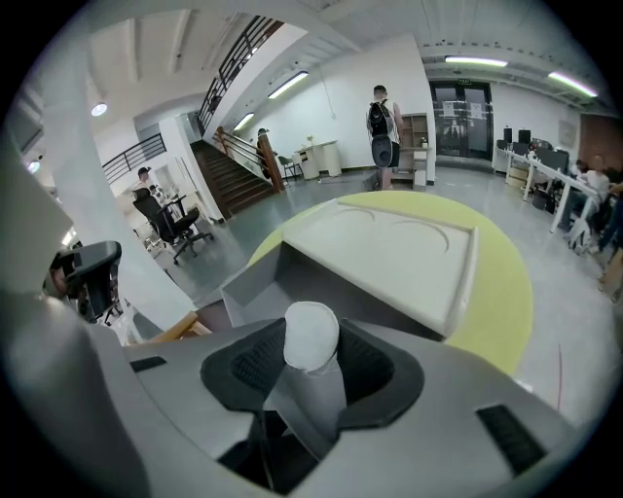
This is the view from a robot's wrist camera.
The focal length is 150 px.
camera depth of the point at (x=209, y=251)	1.61 m
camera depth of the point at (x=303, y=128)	3.22 m
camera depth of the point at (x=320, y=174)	3.65 m
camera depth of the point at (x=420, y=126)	1.70 m
